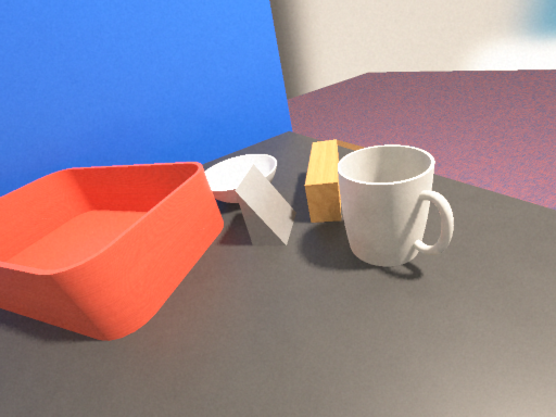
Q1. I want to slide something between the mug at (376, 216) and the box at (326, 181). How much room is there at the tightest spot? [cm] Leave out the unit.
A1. 2.7

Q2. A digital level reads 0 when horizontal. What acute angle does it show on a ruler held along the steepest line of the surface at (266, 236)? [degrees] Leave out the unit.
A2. 90

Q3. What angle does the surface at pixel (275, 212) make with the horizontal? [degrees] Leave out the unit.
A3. 61

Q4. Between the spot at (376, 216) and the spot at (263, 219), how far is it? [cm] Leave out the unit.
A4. 15.5

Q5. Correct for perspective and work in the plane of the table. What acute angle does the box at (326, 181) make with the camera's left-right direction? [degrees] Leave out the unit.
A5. 80

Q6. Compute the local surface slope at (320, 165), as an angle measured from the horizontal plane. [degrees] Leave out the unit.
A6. 0

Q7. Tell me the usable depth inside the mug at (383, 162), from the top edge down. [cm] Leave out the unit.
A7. 11.2

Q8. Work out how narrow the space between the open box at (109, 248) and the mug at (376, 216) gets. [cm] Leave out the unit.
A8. 20.5

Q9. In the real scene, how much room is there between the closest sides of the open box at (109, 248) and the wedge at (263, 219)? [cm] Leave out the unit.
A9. 6.9

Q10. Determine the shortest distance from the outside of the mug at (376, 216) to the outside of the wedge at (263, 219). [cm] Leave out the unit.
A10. 8.8

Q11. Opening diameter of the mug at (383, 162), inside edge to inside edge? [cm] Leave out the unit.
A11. 9.2

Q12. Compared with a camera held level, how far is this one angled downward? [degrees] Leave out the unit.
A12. 32

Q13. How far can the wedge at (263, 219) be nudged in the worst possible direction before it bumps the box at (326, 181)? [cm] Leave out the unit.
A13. 2.7

